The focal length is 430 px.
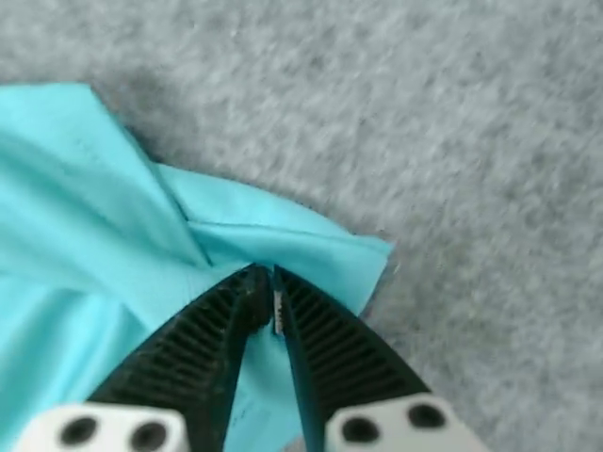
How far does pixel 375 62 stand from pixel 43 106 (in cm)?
8.2

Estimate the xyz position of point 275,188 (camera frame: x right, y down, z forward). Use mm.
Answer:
(-6, -9, 117)

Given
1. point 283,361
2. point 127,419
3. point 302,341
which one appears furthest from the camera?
point 283,361

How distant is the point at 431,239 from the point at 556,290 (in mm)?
43

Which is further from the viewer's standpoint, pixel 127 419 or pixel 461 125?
pixel 461 125

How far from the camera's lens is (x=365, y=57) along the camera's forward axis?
0.353 ft

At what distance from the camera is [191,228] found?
0.115 m

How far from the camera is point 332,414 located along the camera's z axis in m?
0.079

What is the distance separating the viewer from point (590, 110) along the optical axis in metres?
0.114

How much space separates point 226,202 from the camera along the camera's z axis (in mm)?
114

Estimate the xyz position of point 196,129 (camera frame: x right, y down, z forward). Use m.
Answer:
(-0.026, -0.024, 0.112)

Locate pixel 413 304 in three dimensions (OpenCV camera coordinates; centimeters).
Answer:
(3.5, 2.5, 13.0)

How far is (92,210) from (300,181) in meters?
0.055

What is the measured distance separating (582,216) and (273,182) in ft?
0.290

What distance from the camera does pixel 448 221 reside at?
0.122 meters

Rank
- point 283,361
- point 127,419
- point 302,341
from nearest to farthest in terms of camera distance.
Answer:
point 127,419 → point 302,341 → point 283,361

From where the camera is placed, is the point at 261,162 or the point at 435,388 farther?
the point at 435,388

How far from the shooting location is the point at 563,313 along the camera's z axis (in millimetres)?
132

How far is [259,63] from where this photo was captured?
4.22 inches

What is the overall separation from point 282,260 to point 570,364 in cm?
10.0

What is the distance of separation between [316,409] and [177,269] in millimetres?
55

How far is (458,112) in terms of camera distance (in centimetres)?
11.2
